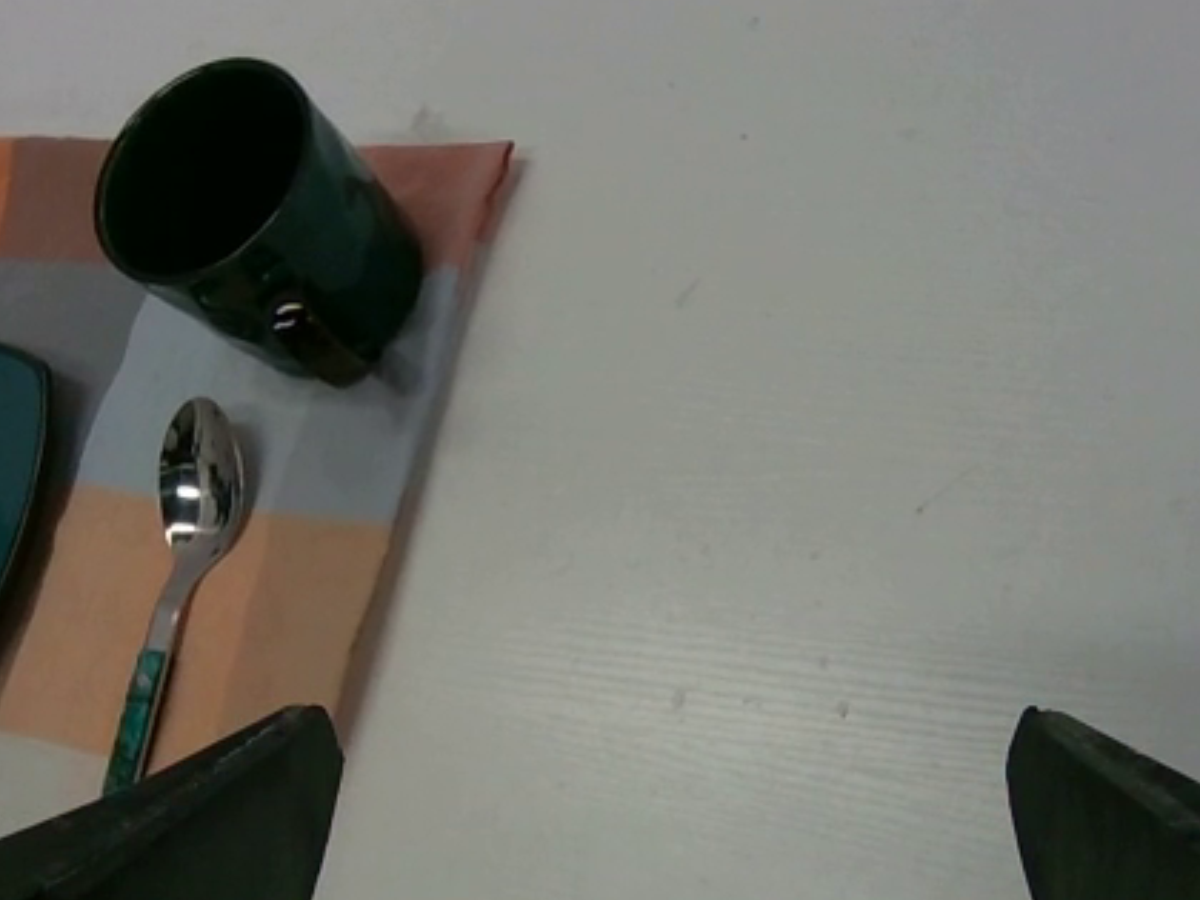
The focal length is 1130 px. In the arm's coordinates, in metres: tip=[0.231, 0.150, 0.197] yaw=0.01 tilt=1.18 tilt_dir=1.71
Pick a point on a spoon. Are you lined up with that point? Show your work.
Spoon: pixel (184, 535)
Where the gripper would land, going straight down: (876, 839)
Error right in the picture: about -0.253 m
Error up in the picture: about 0.116 m
Picture right, in the arm's axes = (cos(yaw), sin(yaw)) = (cos(0.01), sin(0.01)) = (1.000, 0.010)
Picture up, in the arm's axes = (-sin(yaw), cos(yaw)) = (-0.010, 1.000)
Move = error right * picture right + error up * picture up = -0.253 * (1.000, 0.010) + 0.116 * (-0.010, 1.000) = (-0.254, 0.113) m
Target = tip + move = (0.231, 0.150) + (-0.254, 0.113) = (-0.023, 0.263) m
Length of the move = sqrt((-0.254)^2 + 0.113^2) = 0.278 m
Lined up (within 0.02 m)? 0.278 >= 0.02, so no
